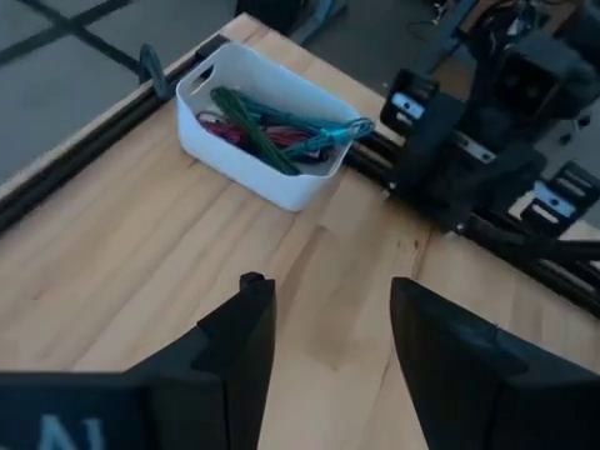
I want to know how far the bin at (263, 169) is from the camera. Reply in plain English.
Depth: 44.4 centimetres.
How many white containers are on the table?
One
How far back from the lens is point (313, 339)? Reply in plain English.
Estimated at 41.3 centimetres.
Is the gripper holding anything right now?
No, nothing
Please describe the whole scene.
A dark gripper is open above a wooden tabletop. Toward the back edge sits a white container with green, teal and reddish cords in it, next to black rails and dark mechanical equipment. A grey floor is visible beyond the table.
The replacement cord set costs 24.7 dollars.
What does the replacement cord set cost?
The replacement cord set costs 24.7 dollars.
